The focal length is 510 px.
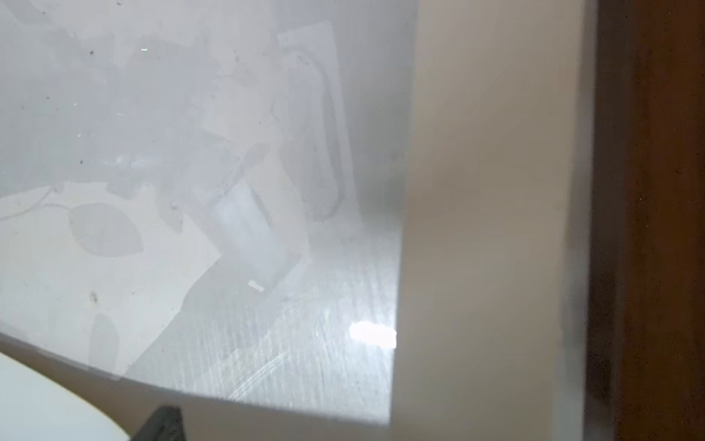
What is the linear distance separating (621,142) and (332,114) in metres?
0.064

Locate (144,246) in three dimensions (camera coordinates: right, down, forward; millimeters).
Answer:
(-72, 8, 174)

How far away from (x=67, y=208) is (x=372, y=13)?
0.145 m

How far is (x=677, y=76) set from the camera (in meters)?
0.090

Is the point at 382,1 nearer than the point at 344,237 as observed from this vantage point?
Yes

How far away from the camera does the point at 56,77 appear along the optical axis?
174 millimetres

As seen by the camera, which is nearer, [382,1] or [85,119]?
[382,1]

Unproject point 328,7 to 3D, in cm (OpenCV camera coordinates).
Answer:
(-0.6, -4.9, 11.8)

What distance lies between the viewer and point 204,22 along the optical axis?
137 millimetres

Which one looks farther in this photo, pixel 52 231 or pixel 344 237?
pixel 52 231

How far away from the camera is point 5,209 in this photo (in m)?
0.212

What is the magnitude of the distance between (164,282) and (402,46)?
11.2 cm

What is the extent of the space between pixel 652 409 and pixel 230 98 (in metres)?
0.120

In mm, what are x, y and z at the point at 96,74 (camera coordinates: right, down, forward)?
(-88, -47, 164)

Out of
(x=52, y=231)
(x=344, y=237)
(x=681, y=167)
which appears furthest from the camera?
(x=52, y=231)

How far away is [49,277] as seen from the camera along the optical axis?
0.208m

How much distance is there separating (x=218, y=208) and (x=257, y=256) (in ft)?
0.062

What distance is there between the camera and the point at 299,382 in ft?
0.509

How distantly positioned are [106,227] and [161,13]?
78mm

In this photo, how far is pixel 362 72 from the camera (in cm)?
11.9

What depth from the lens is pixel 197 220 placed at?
15.8 cm

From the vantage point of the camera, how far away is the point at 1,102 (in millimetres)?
195

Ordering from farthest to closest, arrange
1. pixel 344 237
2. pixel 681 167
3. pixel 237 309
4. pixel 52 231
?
pixel 52 231 > pixel 237 309 > pixel 344 237 > pixel 681 167
